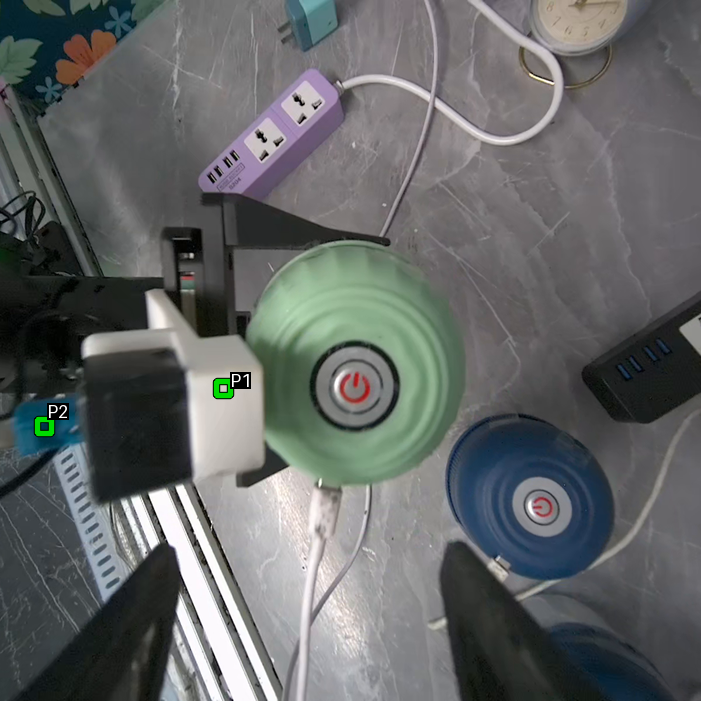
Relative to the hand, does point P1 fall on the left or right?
left
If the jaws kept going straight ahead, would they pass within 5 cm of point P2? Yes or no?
no
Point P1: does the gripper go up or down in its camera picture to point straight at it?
up
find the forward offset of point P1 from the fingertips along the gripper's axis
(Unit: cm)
2.7 cm
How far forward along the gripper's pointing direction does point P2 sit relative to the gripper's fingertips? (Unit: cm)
2.0 cm
